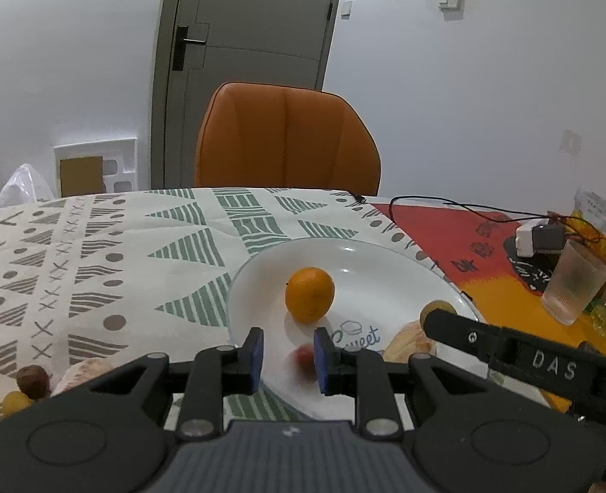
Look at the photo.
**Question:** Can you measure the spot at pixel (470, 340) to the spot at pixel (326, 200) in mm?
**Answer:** The estimated distance from the spot at pixel (326, 200) to the spot at pixel (470, 340) is 381 millimetres.

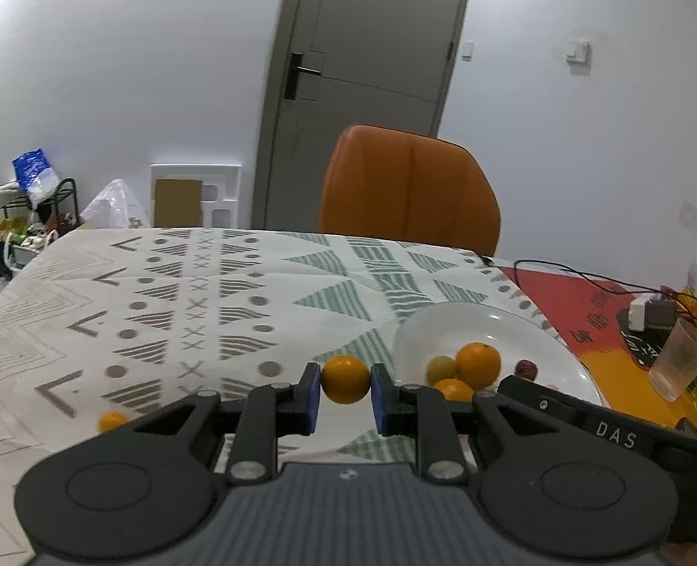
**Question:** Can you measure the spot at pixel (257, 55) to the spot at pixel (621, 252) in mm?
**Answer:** The estimated distance from the spot at pixel (621, 252) to the spot at pixel (257, 55) is 1583 millimetres.

